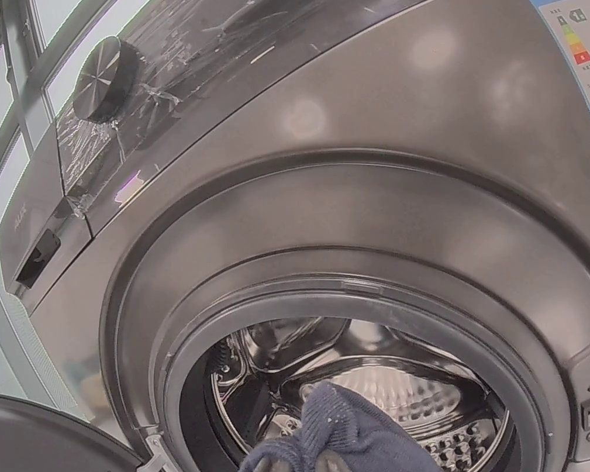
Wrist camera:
1. How far off is pixel 330,132 from whoever took this picture? Measure in millimetres.
That's 146 millimeters.
2. Pixel 144,443 is how far from the camera? Measure in millimetres.
Somewhere near 262 millimeters.
3. Can you tell how far pixel 227,313 is from the camera? Measure in millimetres.
Approximately 186 millimeters.
